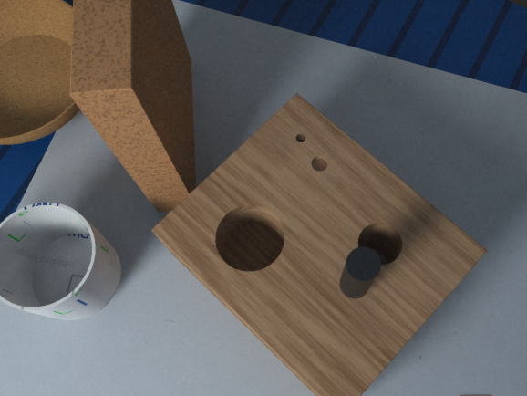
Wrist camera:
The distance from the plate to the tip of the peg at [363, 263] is 5.7 centimeters.
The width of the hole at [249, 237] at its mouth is 4.8 centimeters.
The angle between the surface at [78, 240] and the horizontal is 0 deg.
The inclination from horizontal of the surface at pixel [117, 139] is 90 deg.
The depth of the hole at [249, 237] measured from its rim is 4.3 centimeters.
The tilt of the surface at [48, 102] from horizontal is 0 deg.
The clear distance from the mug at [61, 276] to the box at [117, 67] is 4.3 centimeters.
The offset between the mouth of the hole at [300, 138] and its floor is 0.9 centimeters.
